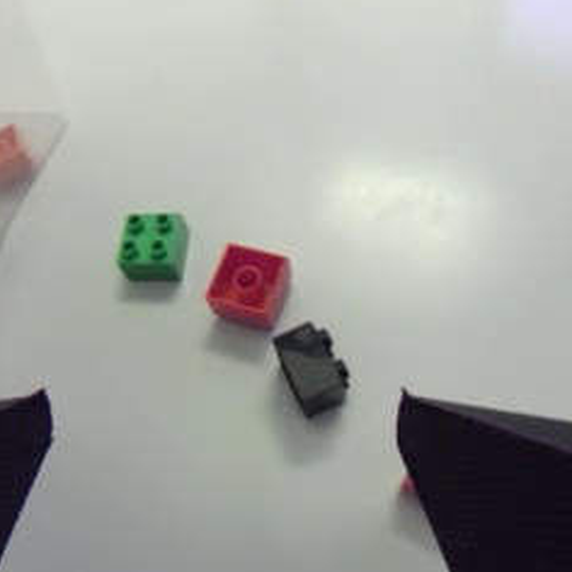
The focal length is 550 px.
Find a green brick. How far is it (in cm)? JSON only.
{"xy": [153, 248], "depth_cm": 28.3}
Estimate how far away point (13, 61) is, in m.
0.302
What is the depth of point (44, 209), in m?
0.342
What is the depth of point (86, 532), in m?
0.238
